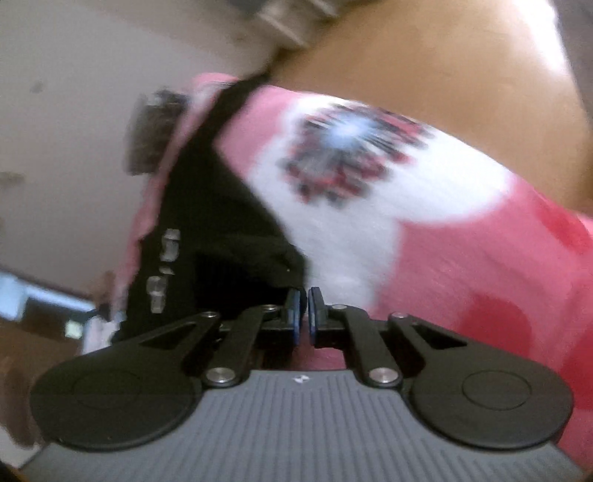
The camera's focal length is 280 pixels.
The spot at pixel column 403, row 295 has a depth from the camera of 126 millimetres.
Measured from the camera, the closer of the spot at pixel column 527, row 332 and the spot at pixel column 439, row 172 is the spot at pixel column 527, row 332.
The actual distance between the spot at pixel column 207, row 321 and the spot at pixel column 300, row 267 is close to 77 millimetres.
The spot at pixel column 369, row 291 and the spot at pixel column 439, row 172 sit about 74 millimetres from each other.
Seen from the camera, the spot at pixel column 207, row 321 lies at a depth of 86 millimetres.
